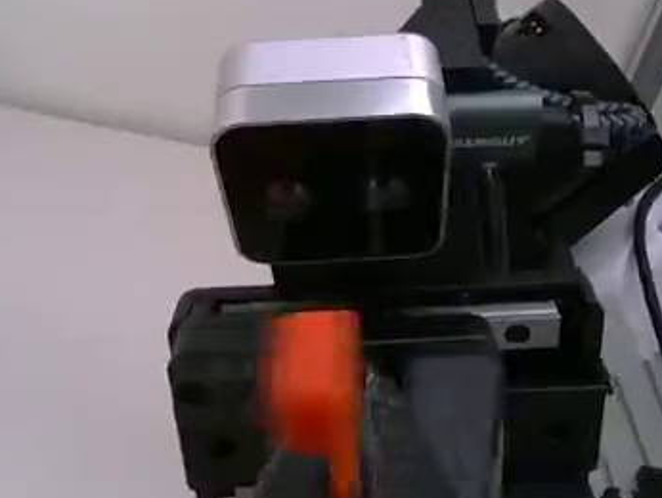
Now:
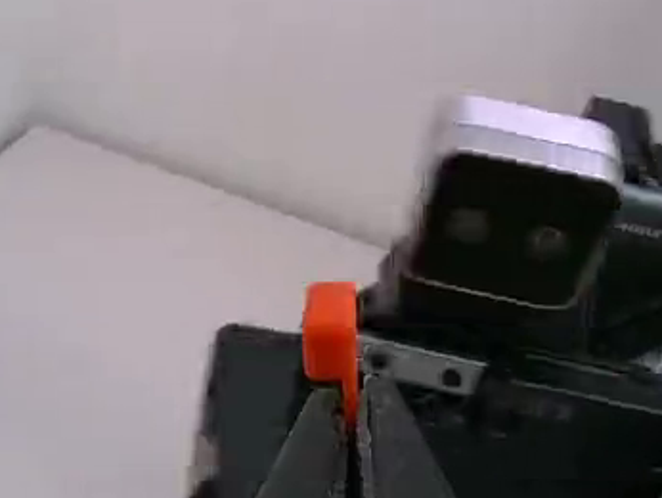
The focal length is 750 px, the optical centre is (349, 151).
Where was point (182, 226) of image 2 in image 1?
[146, 186]
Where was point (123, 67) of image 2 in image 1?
[58, 31]
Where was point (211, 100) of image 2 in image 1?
[156, 52]
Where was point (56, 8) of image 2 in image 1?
out of view
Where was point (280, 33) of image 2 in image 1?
out of view
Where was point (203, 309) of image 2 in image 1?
[177, 265]
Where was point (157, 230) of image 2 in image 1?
[120, 193]
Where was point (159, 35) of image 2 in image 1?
out of view
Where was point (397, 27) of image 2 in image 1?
out of view
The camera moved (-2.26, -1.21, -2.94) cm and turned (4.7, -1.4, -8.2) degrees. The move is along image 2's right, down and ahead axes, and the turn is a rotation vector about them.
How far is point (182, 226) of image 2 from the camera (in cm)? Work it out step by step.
In image 1: (146, 186)
Lens distortion: small
Without the rotation = (146, 186) rotated by (-4.7, 1.4, 8.2) degrees = (157, 219)
Disparity in x = 157 − 182 = -25 px
Pixels from centre = 157 − 349 = -192 px
Depth = (focal length × move right − pixels from centre × move ahead) ÷ disparity = (750 × (-2.26) − (-192) × (-2.94)) ÷ (-25) = (-1695 − 564.48) ÷ (-25) = -2259.48 ÷ (-25) = 90.4 cm
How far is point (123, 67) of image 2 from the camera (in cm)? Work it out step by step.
In image 1: (58, 31)
Lens distortion: small
Without the rotation = (58, 31) rotated by (-4.7, 1.4, 8.2) degrees = (97, 56)
Disparity in x = 97 − 123 = -26 px
Pixels from centre = 97 − 349 = -252 px
Depth = (focal length × move right − pixels from centre × move ahead) ÷ disparity = (750 × (-2.26) − (-252) × (-2.94)) ÷ (-26) = (-1695 − 740.88) ÷ (-26) = -2435.88 ÷ (-26) = 93.7 cm
